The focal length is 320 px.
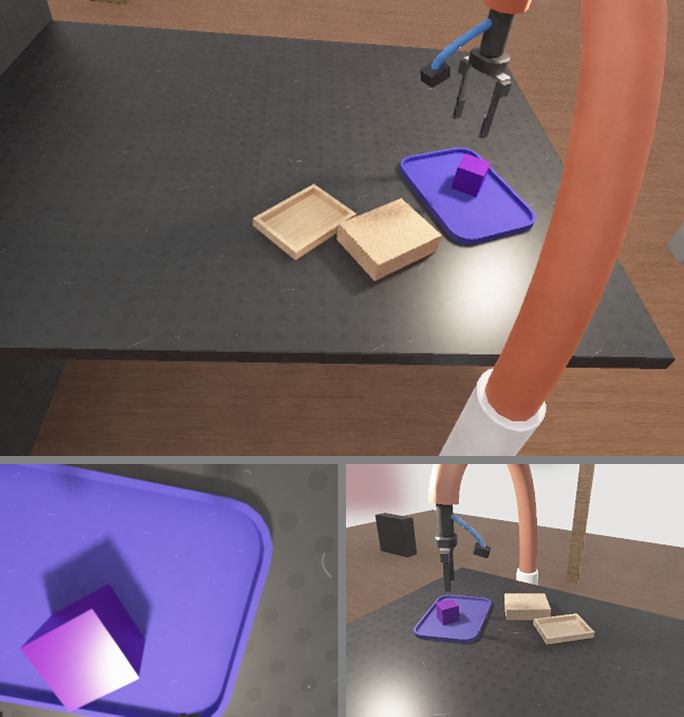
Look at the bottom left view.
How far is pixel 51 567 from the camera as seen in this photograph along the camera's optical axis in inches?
8.95

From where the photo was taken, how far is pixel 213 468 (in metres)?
0.209

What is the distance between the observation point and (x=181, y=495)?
0.201 meters

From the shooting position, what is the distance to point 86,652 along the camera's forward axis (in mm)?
190

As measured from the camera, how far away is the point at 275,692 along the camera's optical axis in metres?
0.260

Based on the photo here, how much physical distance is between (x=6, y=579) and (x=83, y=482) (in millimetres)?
90

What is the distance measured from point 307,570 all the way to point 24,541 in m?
0.199

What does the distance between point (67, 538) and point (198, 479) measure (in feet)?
0.316

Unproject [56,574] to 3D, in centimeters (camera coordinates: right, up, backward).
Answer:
(-8.0, 1.2, -22.9)

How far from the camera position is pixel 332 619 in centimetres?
24.0

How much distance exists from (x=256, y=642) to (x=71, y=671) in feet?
0.448

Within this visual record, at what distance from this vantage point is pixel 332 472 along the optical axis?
0.685 feet

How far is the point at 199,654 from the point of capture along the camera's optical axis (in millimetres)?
247

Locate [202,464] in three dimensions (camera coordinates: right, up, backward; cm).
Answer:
(2.2, 8.2, -20.8)

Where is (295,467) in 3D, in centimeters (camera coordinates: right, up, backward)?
(8.1, 7.9, -20.8)

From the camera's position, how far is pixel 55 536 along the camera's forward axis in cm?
22.0

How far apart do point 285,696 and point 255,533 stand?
13.6cm
